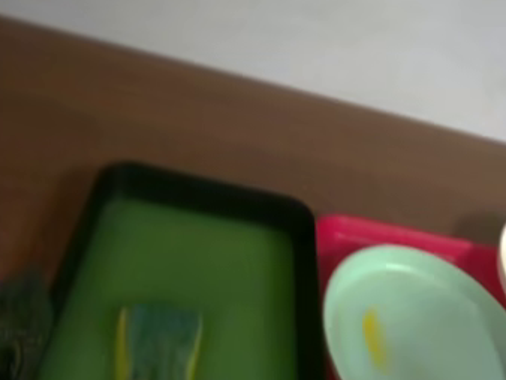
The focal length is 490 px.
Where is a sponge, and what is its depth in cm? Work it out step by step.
Pixel: (159, 326)
Opposite edges: (116, 345), (198, 345)
Size in pixels = 198 - 116 = 82 px
True size ≈ 5.2 cm
Distance from the camera = focal length × true size / size in pixels = 490 × 5.2 / 82 = 31.1 cm
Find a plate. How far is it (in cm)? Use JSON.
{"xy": [421, 332], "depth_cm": 41.3}
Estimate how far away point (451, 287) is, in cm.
45.6
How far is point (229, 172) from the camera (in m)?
0.503
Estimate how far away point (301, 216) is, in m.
0.439
